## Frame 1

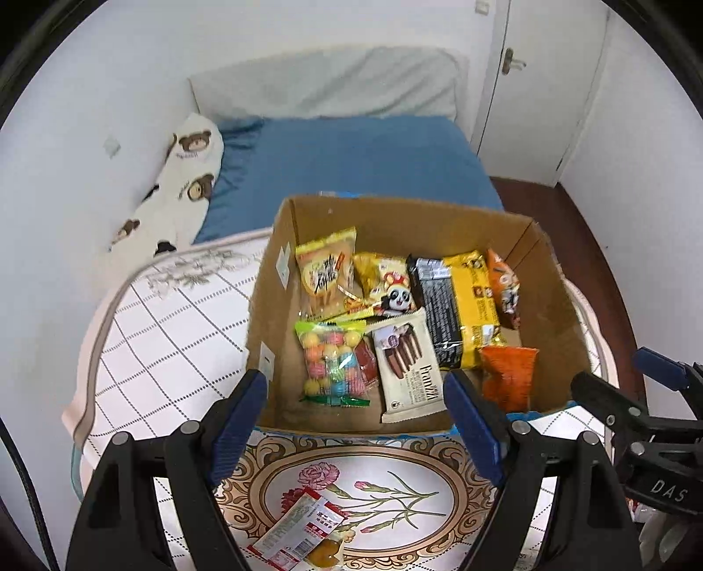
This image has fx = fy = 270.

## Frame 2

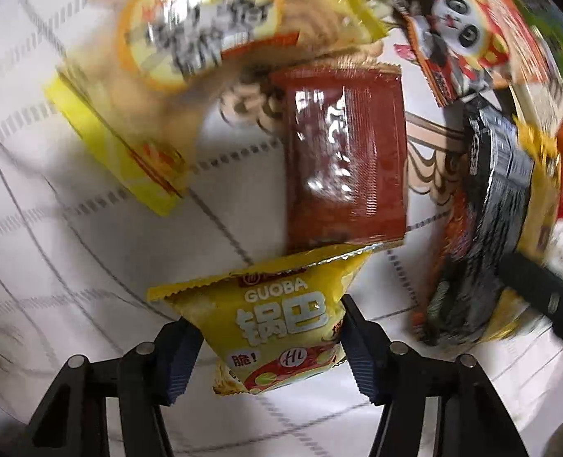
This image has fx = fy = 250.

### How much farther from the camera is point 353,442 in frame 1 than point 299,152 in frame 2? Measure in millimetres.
164 millimetres

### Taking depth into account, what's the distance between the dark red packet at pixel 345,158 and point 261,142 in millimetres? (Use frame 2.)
38 millimetres

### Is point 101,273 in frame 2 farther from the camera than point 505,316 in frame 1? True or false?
false

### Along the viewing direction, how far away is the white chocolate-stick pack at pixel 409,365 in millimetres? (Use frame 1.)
281 millimetres

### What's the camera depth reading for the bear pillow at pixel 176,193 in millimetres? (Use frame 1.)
892 millimetres

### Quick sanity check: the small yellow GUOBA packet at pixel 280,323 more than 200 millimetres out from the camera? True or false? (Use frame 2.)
false

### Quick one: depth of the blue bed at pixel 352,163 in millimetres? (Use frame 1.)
1033 millimetres

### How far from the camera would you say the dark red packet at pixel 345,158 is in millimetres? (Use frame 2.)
107 millimetres

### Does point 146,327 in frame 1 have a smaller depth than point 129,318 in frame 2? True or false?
false

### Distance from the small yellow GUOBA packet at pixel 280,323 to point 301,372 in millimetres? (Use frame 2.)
33 millimetres

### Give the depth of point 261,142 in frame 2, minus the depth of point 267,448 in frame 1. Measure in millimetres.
-151 millimetres

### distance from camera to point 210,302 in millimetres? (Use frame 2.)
81 millimetres

